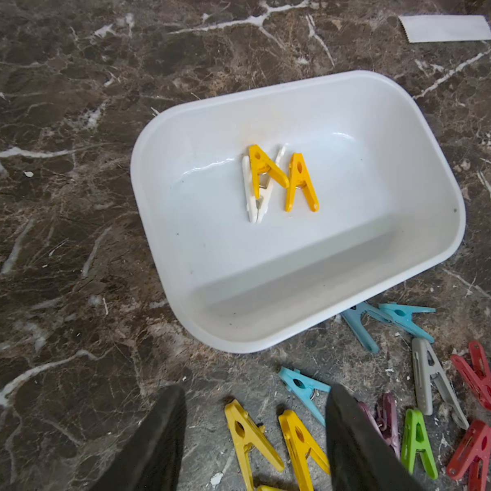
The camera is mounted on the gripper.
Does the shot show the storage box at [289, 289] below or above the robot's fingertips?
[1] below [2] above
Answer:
[2] above
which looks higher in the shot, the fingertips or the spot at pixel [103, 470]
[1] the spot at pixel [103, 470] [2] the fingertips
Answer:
[2] the fingertips
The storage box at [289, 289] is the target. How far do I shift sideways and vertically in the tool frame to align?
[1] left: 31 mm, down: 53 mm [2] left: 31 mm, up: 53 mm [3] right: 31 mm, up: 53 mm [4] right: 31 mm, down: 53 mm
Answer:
[4] right: 31 mm, down: 53 mm
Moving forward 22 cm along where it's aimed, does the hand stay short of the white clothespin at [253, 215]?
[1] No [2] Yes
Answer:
[1] No
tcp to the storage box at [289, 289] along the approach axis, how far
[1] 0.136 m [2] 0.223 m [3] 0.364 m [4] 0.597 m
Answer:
[1] 0.136 m
